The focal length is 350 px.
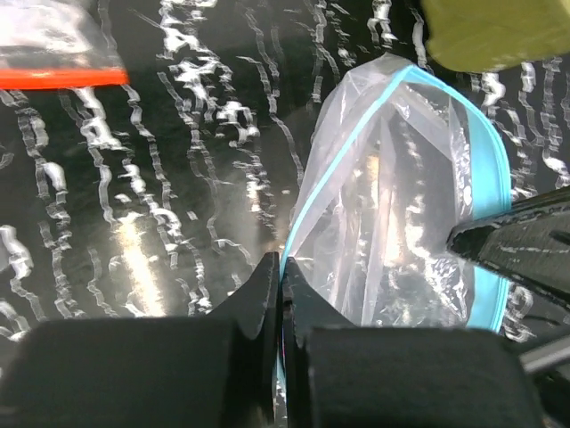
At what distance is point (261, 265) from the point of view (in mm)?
129

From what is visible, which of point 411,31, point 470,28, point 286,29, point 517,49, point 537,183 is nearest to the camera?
point 517,49

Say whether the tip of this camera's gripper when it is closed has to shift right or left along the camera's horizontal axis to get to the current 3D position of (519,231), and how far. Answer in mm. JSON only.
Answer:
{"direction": "right", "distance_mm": 89}

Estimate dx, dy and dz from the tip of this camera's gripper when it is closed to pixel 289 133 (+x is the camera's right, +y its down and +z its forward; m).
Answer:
(0.006, -0.109, 0.223)

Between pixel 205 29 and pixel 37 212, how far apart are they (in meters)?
0.24

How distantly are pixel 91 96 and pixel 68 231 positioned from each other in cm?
13.2

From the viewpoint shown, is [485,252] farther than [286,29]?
No

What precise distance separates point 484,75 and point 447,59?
6.9 cm

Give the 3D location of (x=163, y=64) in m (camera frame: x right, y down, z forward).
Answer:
(-0.120, -0.149, 0.336)

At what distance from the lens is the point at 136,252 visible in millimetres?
354

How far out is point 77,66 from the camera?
1.030ft

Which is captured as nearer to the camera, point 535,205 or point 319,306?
point 319,306

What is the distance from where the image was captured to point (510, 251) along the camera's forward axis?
0.431ft

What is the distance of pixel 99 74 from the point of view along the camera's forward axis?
0.32 metres

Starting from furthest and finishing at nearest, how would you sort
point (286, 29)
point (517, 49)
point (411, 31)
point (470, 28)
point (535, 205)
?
point (411, 31) → point (286, 29) → point (470, 28) → point (517, 49) → point (535, 205)

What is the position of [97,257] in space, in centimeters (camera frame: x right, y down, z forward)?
(-18.9, 4.0, 34.6)

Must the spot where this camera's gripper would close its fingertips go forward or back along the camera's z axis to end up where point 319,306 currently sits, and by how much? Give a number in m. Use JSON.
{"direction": "back", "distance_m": 0.057}

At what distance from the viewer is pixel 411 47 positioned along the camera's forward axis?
1.275ft

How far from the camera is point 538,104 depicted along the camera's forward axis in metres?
0.43

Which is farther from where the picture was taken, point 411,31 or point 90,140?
point 411,31

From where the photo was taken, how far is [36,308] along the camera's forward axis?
0.34 meters

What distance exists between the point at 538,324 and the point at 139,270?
0.53 m

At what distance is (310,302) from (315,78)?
1.069 feet

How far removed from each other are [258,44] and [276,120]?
7.8cm

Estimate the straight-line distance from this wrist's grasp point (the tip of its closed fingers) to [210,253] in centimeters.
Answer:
23.6

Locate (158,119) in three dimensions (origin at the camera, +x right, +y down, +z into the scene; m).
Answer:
(-0.126, -0.096, 0.342)

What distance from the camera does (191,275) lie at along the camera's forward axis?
0.37m
